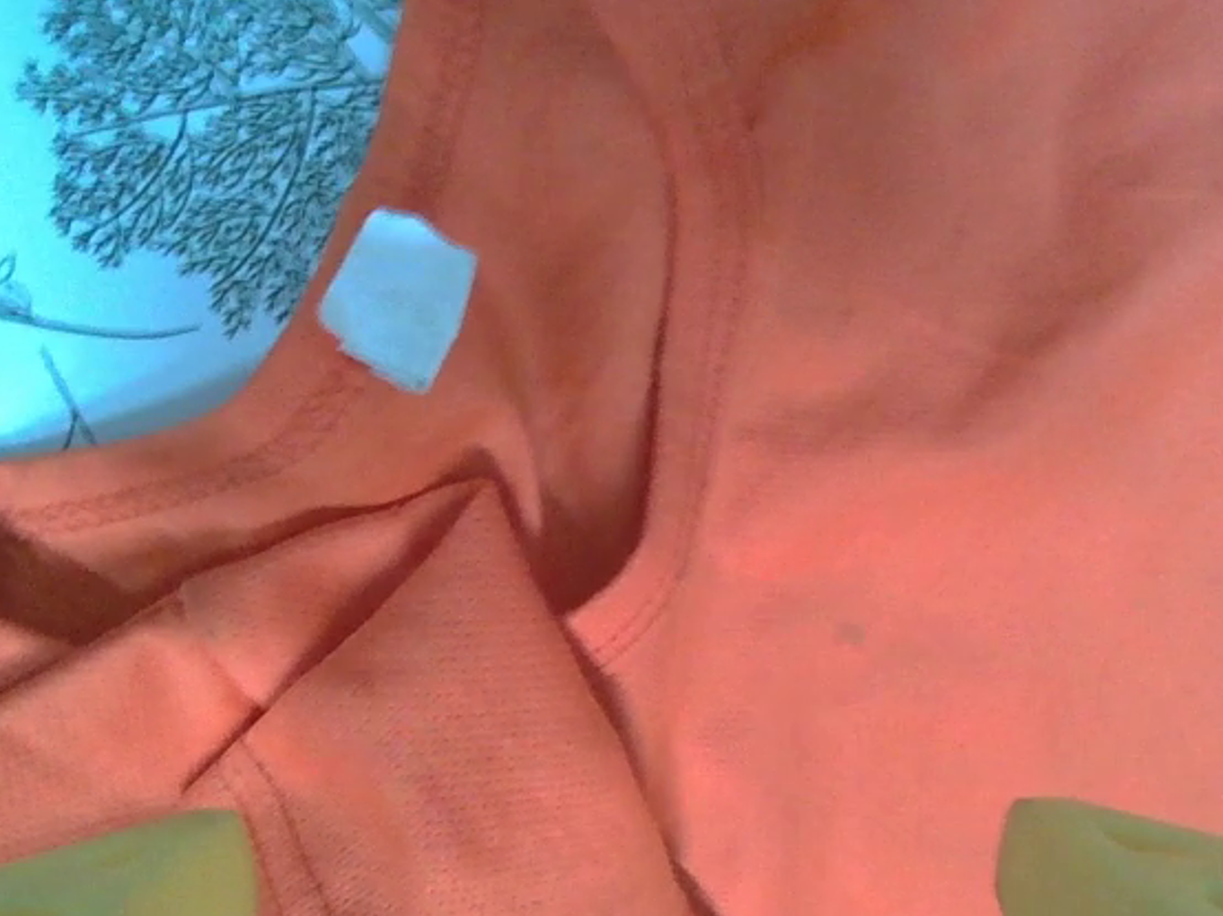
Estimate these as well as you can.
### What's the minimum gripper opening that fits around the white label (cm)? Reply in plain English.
Just about 2.1 centimeters.

